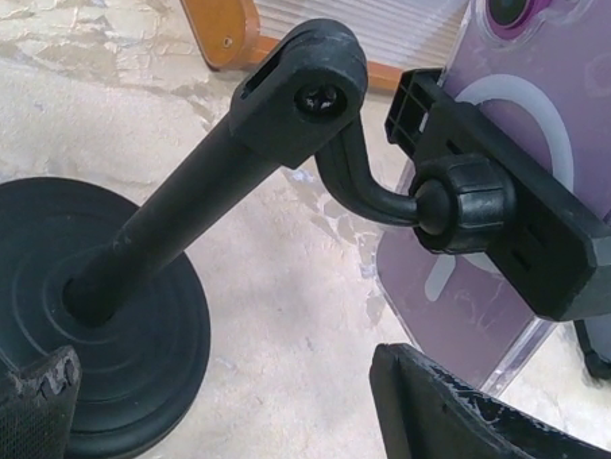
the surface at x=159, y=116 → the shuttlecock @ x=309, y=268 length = no shuttlecock visible
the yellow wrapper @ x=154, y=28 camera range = can't see any yellow wrapper
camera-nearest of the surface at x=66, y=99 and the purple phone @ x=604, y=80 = the purple phone @ x=604, y=80
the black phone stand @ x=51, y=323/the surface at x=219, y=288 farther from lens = the surface at x=219, y=288
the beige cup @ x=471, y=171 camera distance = no beige cup in this image
